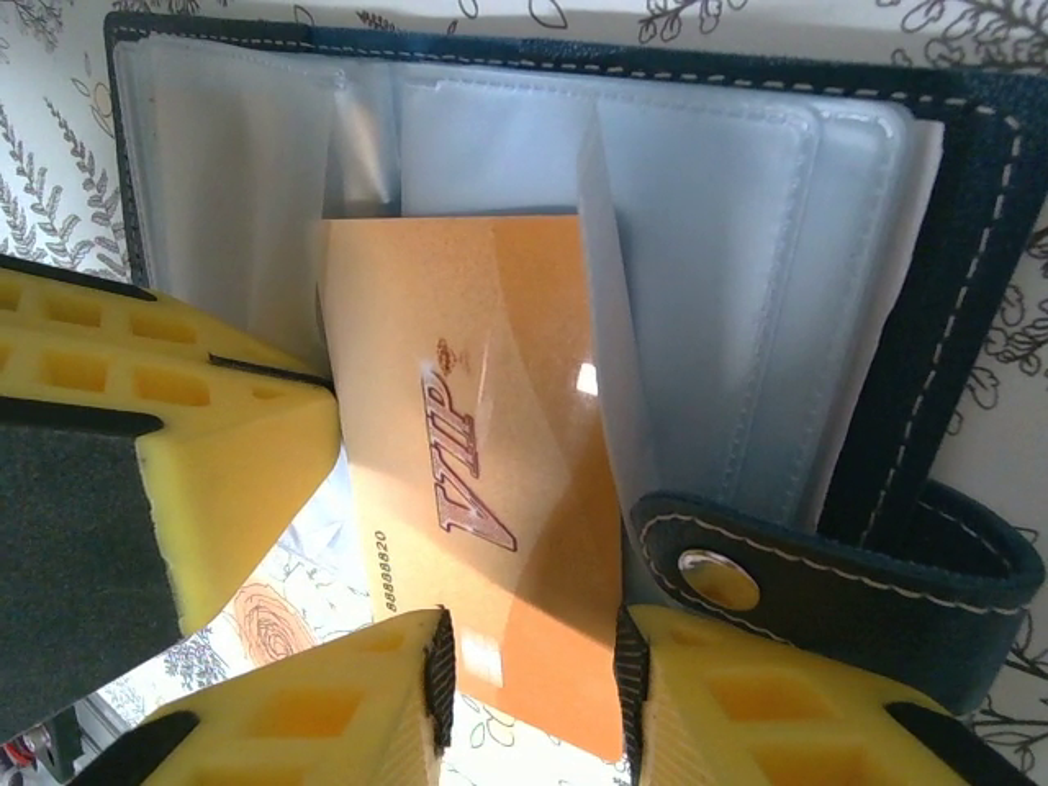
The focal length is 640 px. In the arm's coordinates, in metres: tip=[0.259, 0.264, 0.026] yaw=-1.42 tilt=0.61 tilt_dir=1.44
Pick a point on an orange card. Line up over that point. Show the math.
Orange card: pixel (493, 411)
Going straight down, the gripper lands at: (559, 614)
Offset right in the picture ≈ -0.009 m
Offset up in the picture ≈ 0.032 m
Picture right, in the arm's axes = (cos(yaw), sin(yaw)) = (cos(-1.42), sin(-1.42)) = (0.150, -0.989)
Picture up, in the arm's axes = (-sin(yaw), cos(yaw)) = (0.989, 0.150)
Move = offset right * picture right + offset up * picture up = -0.009 * (0.150, -0.989) + 0.032 * (0.989, 0.150) = (0.030, 0.014) m
Goal = tip + move = (0.259, 0.264) + (0.030, 0.014) = (0.289, 0.278) m
Length of the move = sqrt(0.030^2 + 0.014^2) = 0.033 m
Lined up to begin with (within 0.02 m)? 0.033 >= 0.02, so no
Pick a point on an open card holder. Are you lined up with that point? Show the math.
Open card holder: pixel (966, 246)
Going straight down, the gripper lands at: (559, 614)
Offset right in the picture ≈ 0.045 m
Offset up in the picture ≈ 0.056 m
Picture right, in the arm's axes = (cos(yaw), sin(yaw)) = (cos(-1.42), sin(-1.42)) = (0.150, -0.989)
Picture up, in the arm's axes = (-sin(yaw), cos(yaw)) = (0.989, 0.150)
Move = offset right * picture right + offset up * picture up = 0.045 * (0.150, -0.989) + 0.056 * (0.989, 0.150) = (0.062, -0.036) m
Goal = tip + move = (0.259, 0.264) + (0.062, -0.036) = (0.321, 0.228) m
Length of the move = sqrt(0.062^2 + (-0.036)^2) = 0.072 m
Lined up (within 0.02 m)? 0.072 >= 0.02, so no
